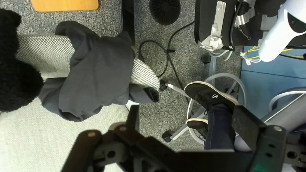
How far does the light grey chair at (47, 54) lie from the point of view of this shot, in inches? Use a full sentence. The distance from the camera to the light grey chair at (47, 54) is 9.9 inches.
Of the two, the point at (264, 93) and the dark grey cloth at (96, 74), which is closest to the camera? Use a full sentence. Of the point at (264, 93) and the dark grey cloth at (96, 74), the one in front from the camera's view is the dark grey cloth at (96, 74).
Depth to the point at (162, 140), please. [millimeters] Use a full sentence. The point at (162, 140) has a depth from the camera of 1447 millimeters.
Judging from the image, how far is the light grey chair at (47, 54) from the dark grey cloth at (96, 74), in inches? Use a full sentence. Measured in 3D, the distance from the light grey chair at (47, 54) to the dark grey cloth at (96, 74) is 2.8 inches.
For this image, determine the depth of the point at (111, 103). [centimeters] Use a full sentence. From the viewpoint of this photo, the point at (111, 103) is 33.2 centimeters away.
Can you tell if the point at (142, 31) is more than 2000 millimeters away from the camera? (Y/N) N
